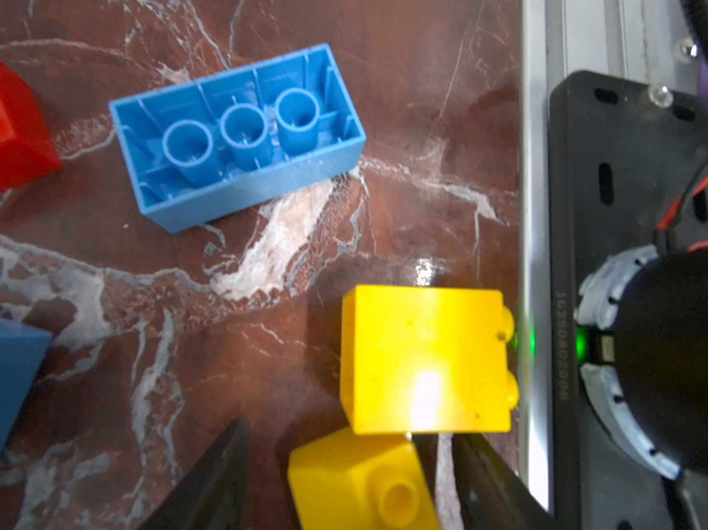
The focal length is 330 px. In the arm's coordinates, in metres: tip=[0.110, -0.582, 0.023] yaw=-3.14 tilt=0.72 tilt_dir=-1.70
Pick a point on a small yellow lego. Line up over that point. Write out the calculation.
Small yellow lego: at (360, 486)
Spot straight below the gripper: (347, 440)
Gap right in the picture ≈ 0.001 m
Gap up in the picture ≈ -0.006 m
Picture right, in the arm's axes = (cos(yaw), sin(yaw)) = (cos(-3.14), sin(-3.14)) = (-1.000, -0.002)
Picture up, in the arm's axes = (-sin(yaw), cos(yaw)) = (0.002, -1.000)
Move = gap right × picture right + gap up × picture up = 0.001 × (-1.000, -0.002) + (-0.006) × (0.002, -1.000) = (-0.001, 0.006) m
Target = tip + move = (0.110, -0.582) + (-0.001, 0.006) = (0.109, -0.576) m
Length of the move = √((-0.001)² + 0.006²) = 0.006 m
Lined up to begin with (within 0.02 m)? 0.006 < 0.02, so yes
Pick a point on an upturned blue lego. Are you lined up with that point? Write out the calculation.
Upturned blue lego: at (239, 138)
Spot straight below the gripper: (347, 440)
Gap right in the picture ≈ -0.035 m
Gap up in the picture ≈ 0.083 m
Picture right, in the arm's axes = (cos(yaw), sin(yaw)) = (cos(-3.14), sin(-3.14)) = (-1.000, -0.002)
Picture up, in the arm's axes = (-sin(yaw), cos(yaw)) = (0.002, -1.000)
Move = gap right × picture right + gap up × picture up = -0.035 × (-1.000, -0.002) + 0.083 × (0.002, -1.000) = (0.035, -0.083) m
Target = tip + move = (0.110, -0.582) + (0.035, -0.083) = (0.145, -0.665) m
Length of the move = √(0.035² + (-0.083)²) = 0.090 m
Lined up (within 0.02 m)? 0.090 ≥ 0.02, so no
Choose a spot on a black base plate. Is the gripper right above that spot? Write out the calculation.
Black base plate: at (633, 189)
Spot straight below the gripper: (347, 440)
Gap right in the picture ≈ 0.105 m
Gap up in the picture ≈ 0.076 m
Picture right, in the arm's axes = (cos(yaw), sin(yaw)) = (cos(-3.14), sin(-3.14)) = (-1.000, -0.002)
Picture up, in the arm's axes = (-sin(yaw), cos(yaw)) = (0.002, -1.000)
Move = gap right × picture right + gap up × picture up = 0.105 × (-1.000, -0.002) + 0.076 × (0.002, -1.000) = (-0.105, -0.076) m
Target = tip + move = (0.110, -0.582) + (-0.105, -0.076) = (0.005, -0.658) m
Length of the move = √((-0.105)² + (-0.076)²) = 0.130 m
Lined up (within 0.02 m)? 0.130 ≥ 0.02, so no
